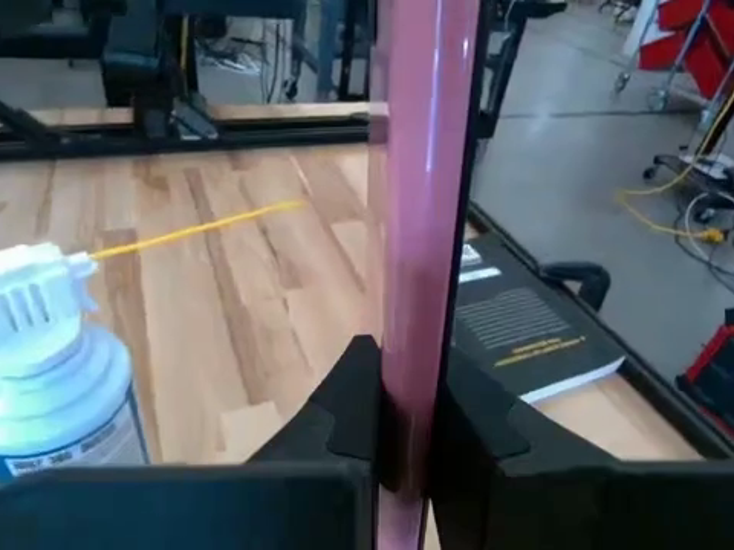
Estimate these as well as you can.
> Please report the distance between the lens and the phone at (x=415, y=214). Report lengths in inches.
About 2.6 in.
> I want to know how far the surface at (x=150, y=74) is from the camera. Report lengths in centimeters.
About 63.2 cm.
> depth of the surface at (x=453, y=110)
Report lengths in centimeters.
About 6.2 cm.
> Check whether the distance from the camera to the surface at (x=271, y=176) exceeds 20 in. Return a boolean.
True
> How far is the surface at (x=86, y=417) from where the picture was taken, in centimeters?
About 18.8 cm.
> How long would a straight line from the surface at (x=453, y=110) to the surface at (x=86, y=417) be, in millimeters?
About 189 mm.
